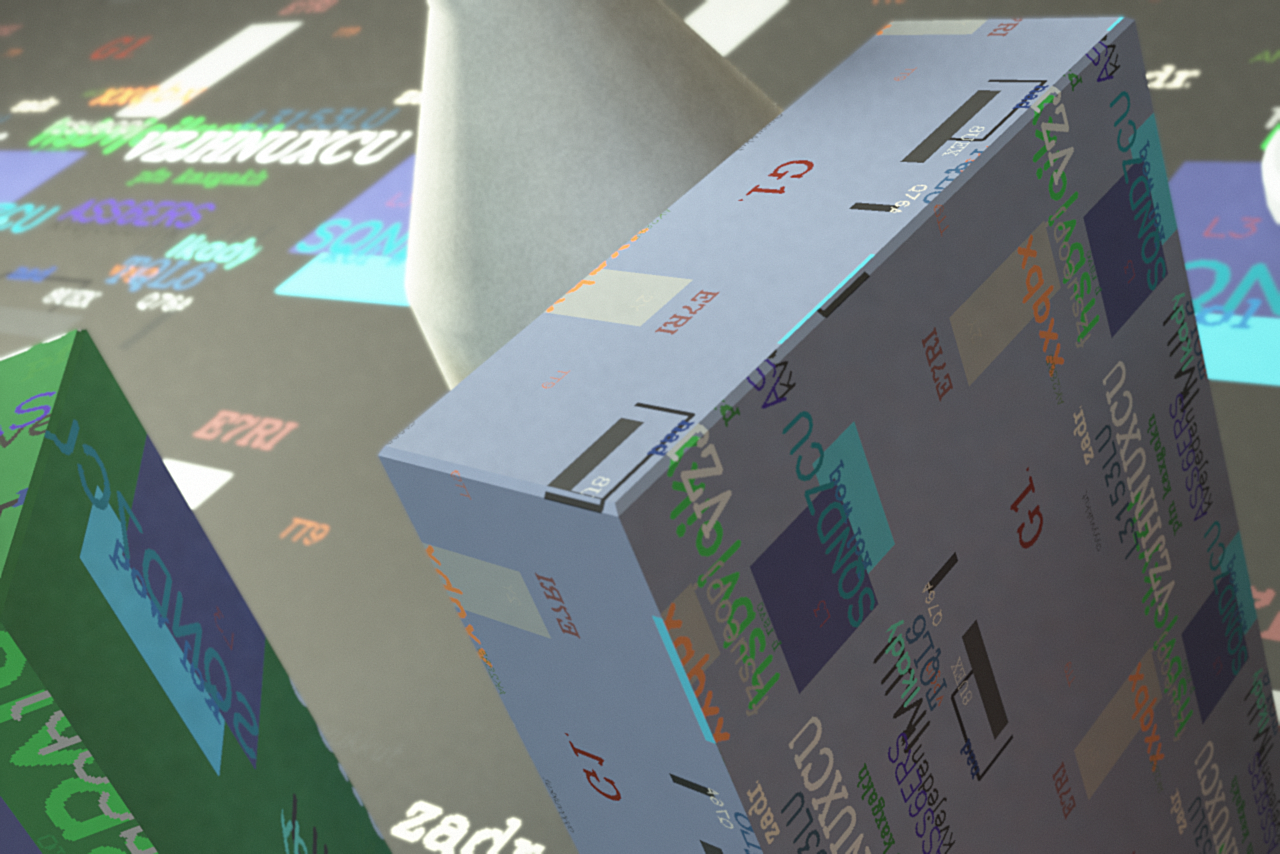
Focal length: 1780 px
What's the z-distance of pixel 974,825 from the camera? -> 20.9 cm.
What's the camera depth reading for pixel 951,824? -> 20.6 cm.
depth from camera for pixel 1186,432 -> 23.3 cm.
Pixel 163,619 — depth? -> 22.2 cm.
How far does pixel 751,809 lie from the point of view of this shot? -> 17.9 cm.
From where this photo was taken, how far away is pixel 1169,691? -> 24.0 cm.
